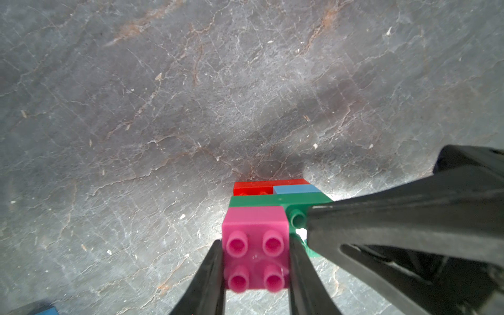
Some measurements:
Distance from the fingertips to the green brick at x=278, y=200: 3 centimeters.
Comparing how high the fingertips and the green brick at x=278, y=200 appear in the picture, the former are lower.
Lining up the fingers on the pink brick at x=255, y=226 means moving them 0 centimeters to the right and 2 centimeters up.
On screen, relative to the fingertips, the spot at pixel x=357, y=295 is lower.
